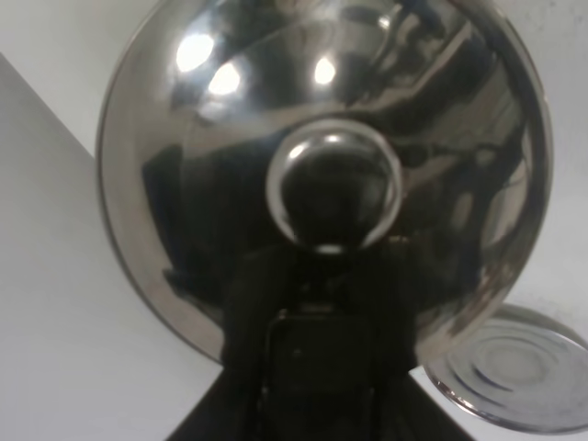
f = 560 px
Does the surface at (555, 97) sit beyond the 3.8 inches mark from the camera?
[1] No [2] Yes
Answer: [2] Yes
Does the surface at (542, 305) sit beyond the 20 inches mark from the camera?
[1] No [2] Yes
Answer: [1] No
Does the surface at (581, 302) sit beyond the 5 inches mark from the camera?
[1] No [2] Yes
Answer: [2] Yes
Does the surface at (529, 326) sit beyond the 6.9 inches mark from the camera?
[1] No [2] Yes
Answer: [2] Yes
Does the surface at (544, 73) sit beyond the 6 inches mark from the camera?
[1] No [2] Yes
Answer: [2] Yes
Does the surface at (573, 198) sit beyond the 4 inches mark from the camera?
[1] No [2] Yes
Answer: [2] Yes
